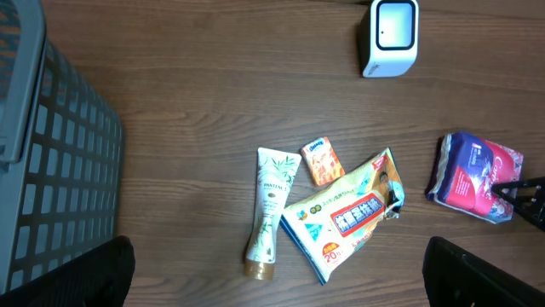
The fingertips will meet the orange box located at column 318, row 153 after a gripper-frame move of 8 centimetres to the right, 14 centimetres down and 36 centimetres forward.
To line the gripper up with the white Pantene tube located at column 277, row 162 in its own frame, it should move 1 centimetre to the right and 15 centimetres down.
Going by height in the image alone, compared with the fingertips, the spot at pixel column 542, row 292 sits lower.
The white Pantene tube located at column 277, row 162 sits 39 centimetres from the gripper's fingertips.
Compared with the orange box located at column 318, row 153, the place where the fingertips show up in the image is lower.
